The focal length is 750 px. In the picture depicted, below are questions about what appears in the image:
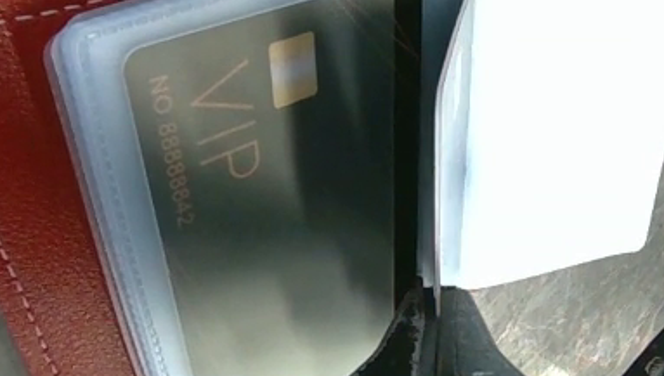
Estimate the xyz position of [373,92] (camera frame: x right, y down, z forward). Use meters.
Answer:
(0.008, -0.018, 0.143)

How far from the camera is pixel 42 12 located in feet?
0.342

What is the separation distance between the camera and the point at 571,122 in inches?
6.78

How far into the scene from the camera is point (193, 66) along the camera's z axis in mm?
113

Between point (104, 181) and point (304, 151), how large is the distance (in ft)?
0.119

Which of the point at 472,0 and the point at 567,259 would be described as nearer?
the point at 472,0

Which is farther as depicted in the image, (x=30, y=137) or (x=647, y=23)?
(x=647, y=23)

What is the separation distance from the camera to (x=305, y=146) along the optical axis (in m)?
0.136

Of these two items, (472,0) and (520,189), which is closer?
(472,0)

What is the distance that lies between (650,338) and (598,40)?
214mm

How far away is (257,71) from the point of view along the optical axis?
0.400 feet

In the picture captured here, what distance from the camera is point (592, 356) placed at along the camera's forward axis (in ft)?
0.943

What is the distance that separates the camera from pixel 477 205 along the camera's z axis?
0.580 ft

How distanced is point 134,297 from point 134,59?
40 mm

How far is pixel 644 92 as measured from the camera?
173 millimetres

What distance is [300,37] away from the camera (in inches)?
4.94

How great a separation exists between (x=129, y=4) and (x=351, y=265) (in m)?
0.073

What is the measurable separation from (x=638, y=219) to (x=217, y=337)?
11.8 cm

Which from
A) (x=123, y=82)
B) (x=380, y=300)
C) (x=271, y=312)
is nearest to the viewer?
(x=123, y=82)

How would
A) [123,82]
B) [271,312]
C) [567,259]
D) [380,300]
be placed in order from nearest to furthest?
[123,82], [271,312], [380,300], [567,259]

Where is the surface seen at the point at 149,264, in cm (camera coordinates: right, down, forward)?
(-2.8, 1.2, 12.4)

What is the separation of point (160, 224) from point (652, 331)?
276 millimetres

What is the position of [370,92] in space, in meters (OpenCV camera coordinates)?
(0.008, -0.018, 0.143)
